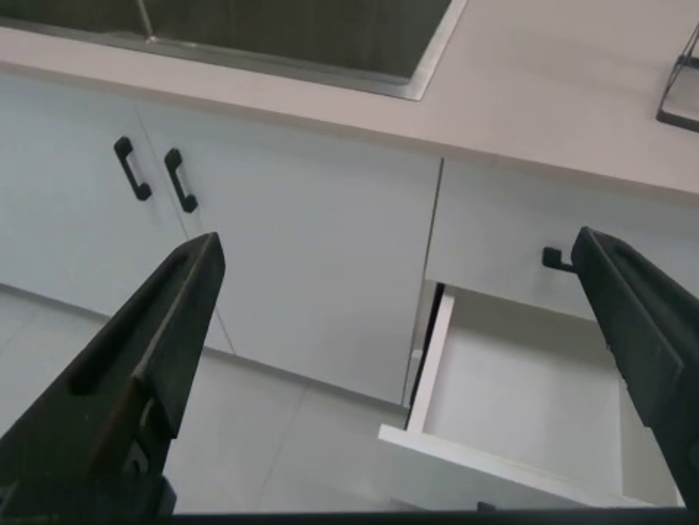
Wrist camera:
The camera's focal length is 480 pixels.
How far is the surface at (127,131) to the open drawer located at (542,407) (inches)? Format: JSON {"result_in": 28.0}
How far does the open drawer located at (542,407) lie from the point of view of this shot (inches)? Format: JSON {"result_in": 28.4}
Guess how far the surface at (476,288) is from the lens. (in inches) Format: JSON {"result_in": 25.4}
What's the z-distance of the surface at (127,131) from the camera (inches)? Format: JSON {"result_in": 24.5}
Compute the depth of the surface at (198,92) in camera coordinates. (in inches) Format: JSON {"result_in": 20.9}
The surface at (542,493) or the surface at (152,133), farther from camera? Format: JSON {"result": "surface at (152,133)"}
What is the distance between the surface at (476,288) and the surface at (152,133), measured point to point (inches)? Format: JSON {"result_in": 18.4}
Is the surface at (382,282) further away from the camera than the surface at (223,423)? Format: JSON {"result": false}
